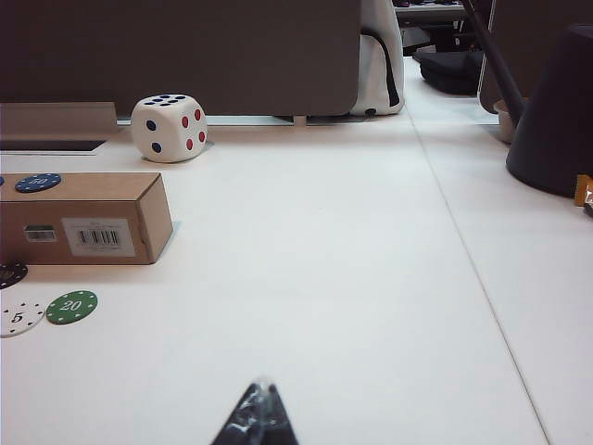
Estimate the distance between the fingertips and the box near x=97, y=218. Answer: 33.1 cm.
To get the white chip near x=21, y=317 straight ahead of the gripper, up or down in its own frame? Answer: Down.
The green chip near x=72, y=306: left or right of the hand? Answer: Left.
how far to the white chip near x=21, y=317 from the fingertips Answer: 32.5 cm.
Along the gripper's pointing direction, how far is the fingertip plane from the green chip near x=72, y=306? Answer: 19.4 cm.
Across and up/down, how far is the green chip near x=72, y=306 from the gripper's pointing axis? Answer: Left 18.3 cm, down 15.9 cm.
